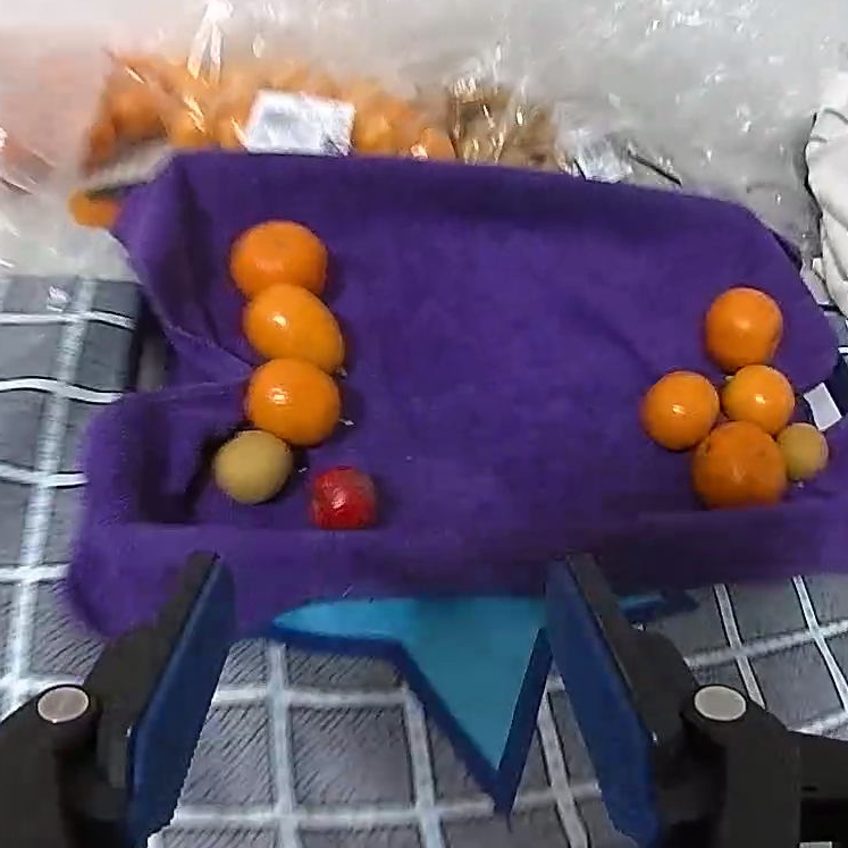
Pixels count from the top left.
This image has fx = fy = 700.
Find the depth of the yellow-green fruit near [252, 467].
22.8cm.
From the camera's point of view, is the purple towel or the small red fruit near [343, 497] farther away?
The purple towel.
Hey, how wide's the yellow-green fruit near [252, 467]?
2.6cm.
